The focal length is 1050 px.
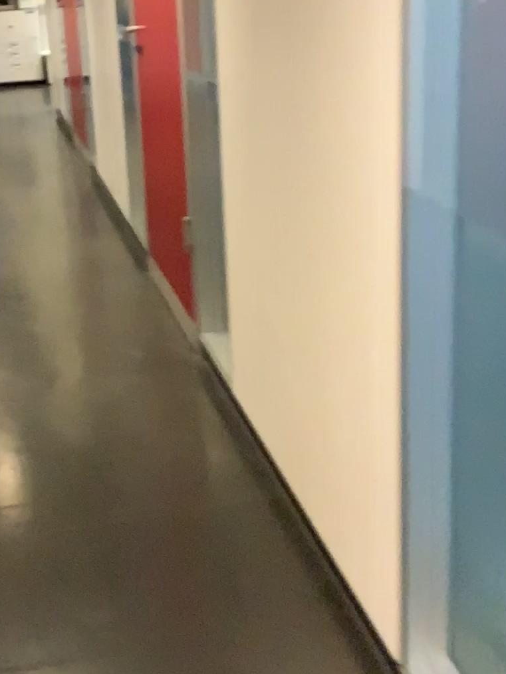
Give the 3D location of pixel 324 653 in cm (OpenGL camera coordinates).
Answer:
(14, -63, -218)

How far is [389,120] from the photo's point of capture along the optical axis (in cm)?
172

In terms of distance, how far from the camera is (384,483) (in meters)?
1.97

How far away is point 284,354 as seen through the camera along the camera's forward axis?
8.13 ft

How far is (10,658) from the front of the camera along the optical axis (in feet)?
7.10

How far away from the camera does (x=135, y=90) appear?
4152mm

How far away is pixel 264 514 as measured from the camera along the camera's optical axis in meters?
2.67

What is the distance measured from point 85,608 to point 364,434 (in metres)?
0.77

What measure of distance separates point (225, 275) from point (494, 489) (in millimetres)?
1298

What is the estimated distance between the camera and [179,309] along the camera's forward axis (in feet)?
12.7

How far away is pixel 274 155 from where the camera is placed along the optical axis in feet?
7.67

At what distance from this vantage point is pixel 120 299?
4198 millimetres

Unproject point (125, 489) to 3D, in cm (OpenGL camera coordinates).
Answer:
(-34, -40, -279)

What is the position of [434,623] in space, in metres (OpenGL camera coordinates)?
(0.33, -0.52, -2.01)
